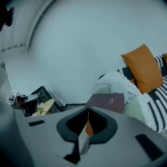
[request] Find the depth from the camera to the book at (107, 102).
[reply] 9.4in
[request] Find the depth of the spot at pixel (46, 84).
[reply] 62.1in
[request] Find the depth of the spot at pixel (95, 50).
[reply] 21.4in
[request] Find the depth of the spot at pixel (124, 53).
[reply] 16.0in
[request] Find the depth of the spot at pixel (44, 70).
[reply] 47.6in
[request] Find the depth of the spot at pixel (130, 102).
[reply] 10.8in
